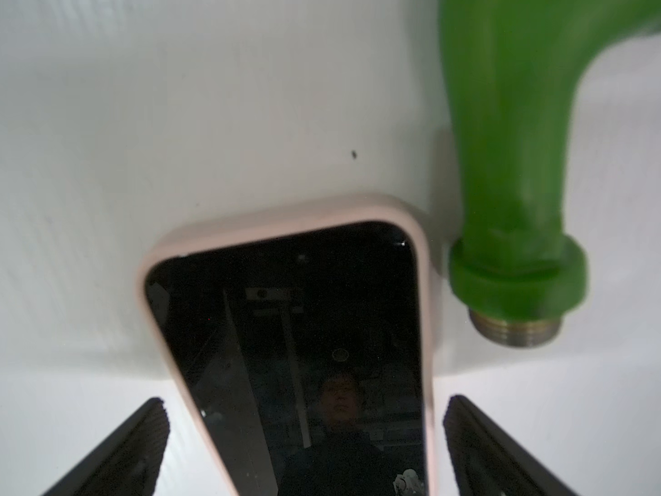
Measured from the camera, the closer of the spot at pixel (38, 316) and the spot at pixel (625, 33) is the spot at pixel (625, 33).
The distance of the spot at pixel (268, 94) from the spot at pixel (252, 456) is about 10.9 centimeters.
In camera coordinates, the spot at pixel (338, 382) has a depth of 9.2 centimeters.
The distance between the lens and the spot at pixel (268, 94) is 6.0 centimeters.
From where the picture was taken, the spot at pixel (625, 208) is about 7.6 centimeters away.
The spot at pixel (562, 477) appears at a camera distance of 12.2 centimeters.
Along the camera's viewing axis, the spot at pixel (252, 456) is 10.6 centimeters out.
